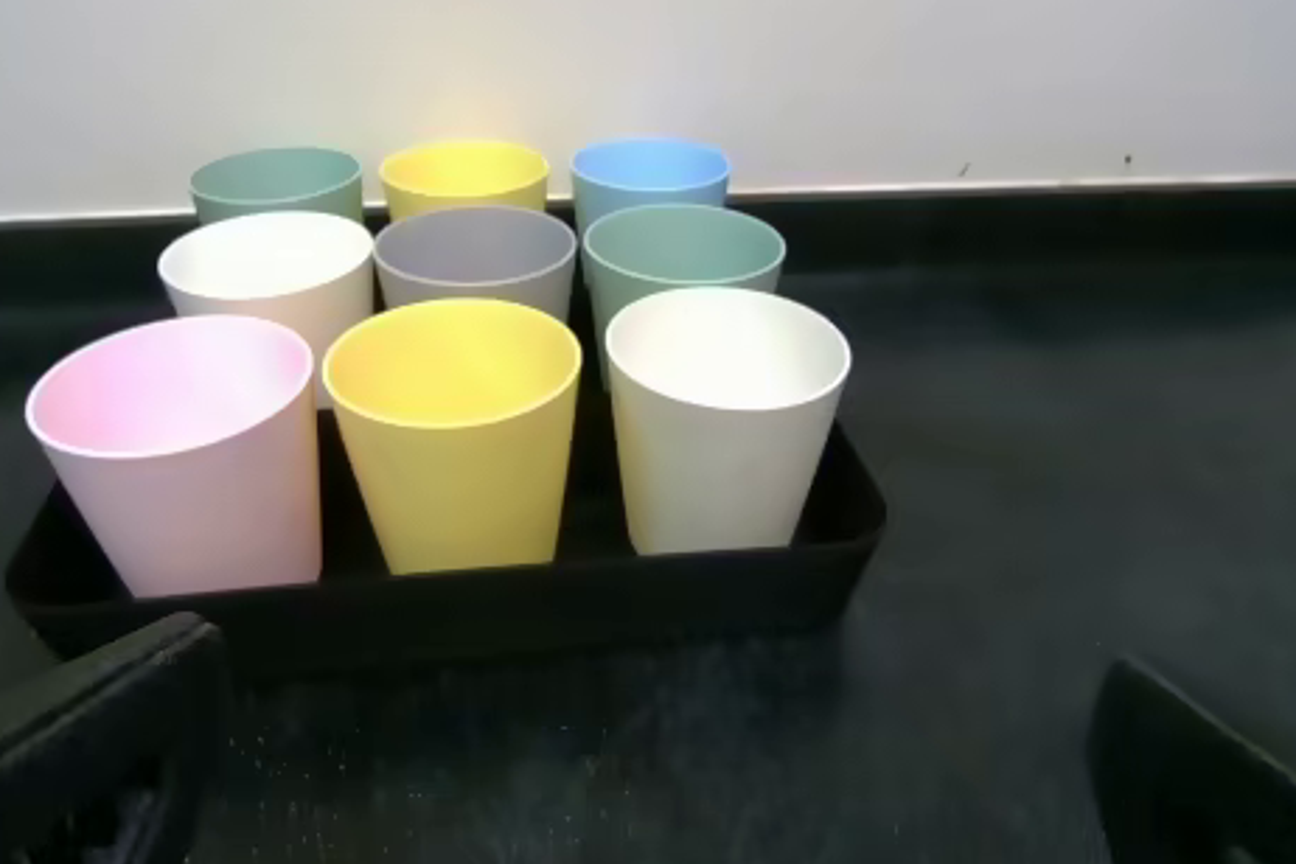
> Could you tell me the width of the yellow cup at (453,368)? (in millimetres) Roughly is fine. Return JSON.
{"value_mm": 68}
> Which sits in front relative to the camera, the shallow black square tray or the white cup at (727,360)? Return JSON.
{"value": "shallow black square tray"}
